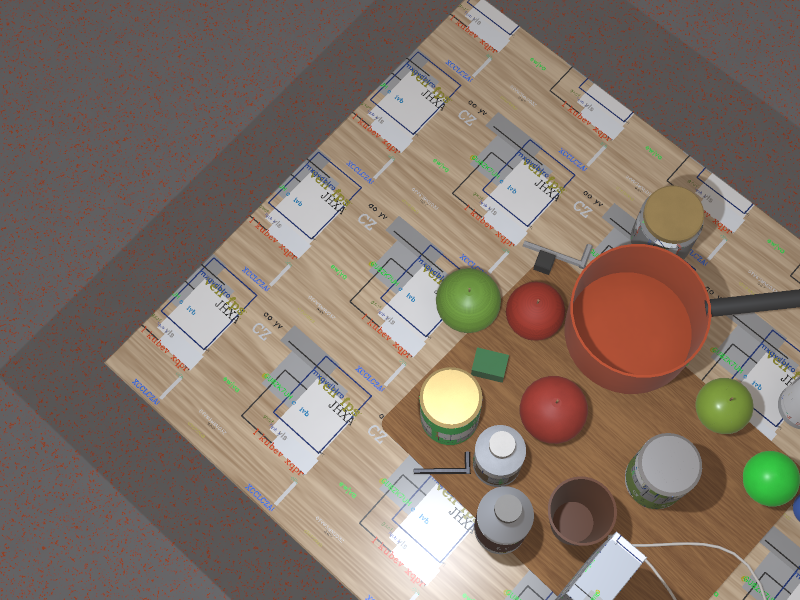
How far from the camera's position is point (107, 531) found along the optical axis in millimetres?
2154

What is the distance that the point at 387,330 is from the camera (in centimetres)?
159.5

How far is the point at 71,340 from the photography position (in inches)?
89.07

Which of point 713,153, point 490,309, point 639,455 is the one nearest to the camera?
point 639,455

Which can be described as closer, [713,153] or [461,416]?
[461,416]

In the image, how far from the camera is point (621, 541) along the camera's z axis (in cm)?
131.9

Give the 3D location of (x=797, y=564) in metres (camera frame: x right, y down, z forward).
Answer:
(0.481, 0.320, 1.493)

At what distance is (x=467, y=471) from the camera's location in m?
1.53

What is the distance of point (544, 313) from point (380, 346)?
21.8cm

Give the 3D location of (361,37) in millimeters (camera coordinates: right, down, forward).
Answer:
(-76, -519, 2439)

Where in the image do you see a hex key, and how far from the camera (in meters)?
(447, 470), 1.529 meters

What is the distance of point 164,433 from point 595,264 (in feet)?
3.24

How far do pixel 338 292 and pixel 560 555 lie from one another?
0.44m

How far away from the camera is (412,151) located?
5.484ft

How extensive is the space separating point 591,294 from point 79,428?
3.459 feet

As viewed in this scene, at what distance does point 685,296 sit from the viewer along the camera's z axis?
1.57 meters

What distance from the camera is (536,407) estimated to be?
1.49 meters

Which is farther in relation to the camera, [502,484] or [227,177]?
[227,177]
